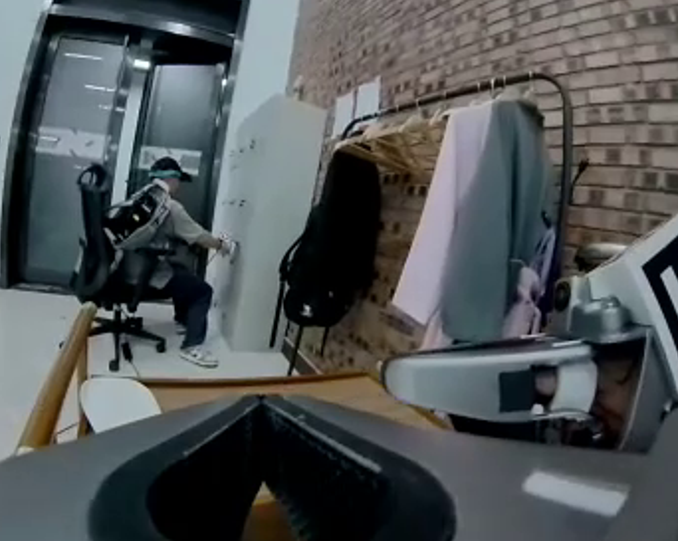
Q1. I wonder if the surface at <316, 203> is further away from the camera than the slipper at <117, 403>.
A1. Yes.

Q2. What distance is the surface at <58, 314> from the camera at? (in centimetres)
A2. 160.0 cm.

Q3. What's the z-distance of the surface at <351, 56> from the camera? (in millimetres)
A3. 1761 mm.

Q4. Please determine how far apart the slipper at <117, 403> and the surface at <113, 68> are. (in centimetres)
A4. 303.2 cm.

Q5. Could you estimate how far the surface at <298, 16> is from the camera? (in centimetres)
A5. 249.1 cm.

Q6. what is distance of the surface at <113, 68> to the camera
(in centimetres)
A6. 184.3 cm.

